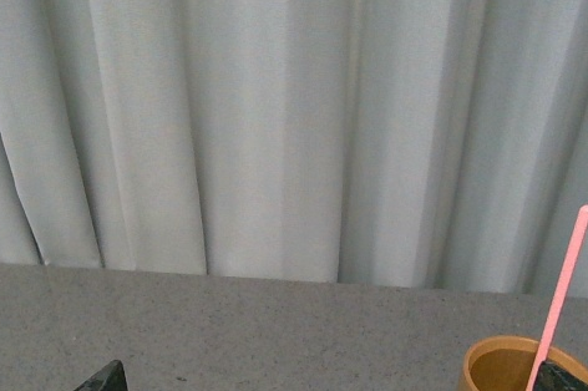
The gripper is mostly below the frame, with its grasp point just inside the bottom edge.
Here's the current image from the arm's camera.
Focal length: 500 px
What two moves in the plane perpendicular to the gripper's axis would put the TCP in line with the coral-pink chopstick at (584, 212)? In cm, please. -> right by 19.0 / down by 6.2
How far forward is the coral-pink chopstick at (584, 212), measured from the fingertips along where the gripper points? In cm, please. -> 21.8
